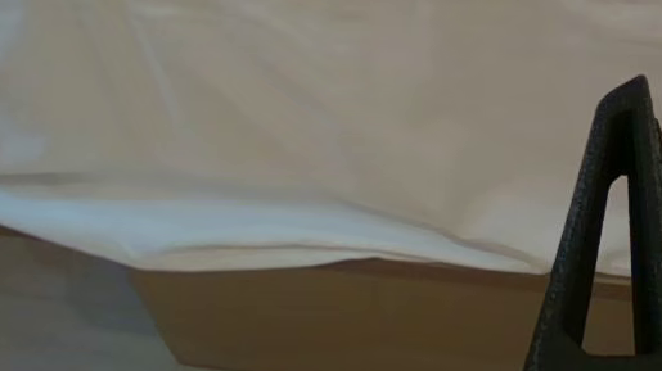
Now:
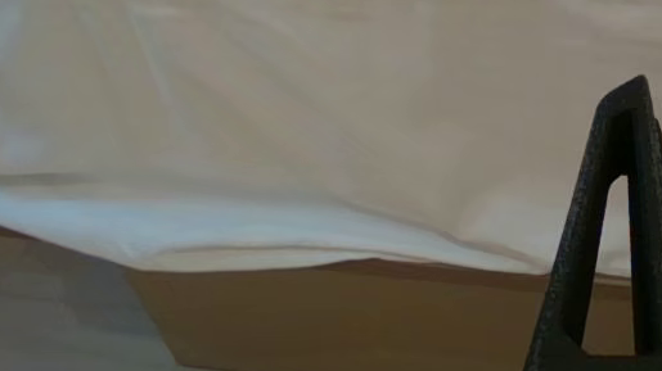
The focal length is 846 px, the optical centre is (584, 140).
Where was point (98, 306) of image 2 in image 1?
[99, 304]
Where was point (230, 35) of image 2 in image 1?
[231, 34]
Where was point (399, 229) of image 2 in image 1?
[400, 228]
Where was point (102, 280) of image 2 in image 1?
[103, 279]
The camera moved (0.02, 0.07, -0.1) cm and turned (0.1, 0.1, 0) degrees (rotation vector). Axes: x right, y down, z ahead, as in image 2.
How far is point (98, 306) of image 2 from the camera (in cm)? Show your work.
In image 1: (99, 304)
Lens distortion: small
Without the rotation = (99, 304) rotated by (-0.1, -0.1, 0) degrees = (97, 306)
Parallax in x = 97 - 98 = -1 px, too small to triangulate
Depth ≈ 101.2 cm
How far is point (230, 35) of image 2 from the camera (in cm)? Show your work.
In image 1: (231, 34)
Lens distortion: small
Without the rotation = (231, 34) rotated by (-0.1, -0.1, 0) degrees = (229, 35)
Parallax in x = 229 - 230 = -1 px, too small to triangulate
Depth ≈ 55.5 cm
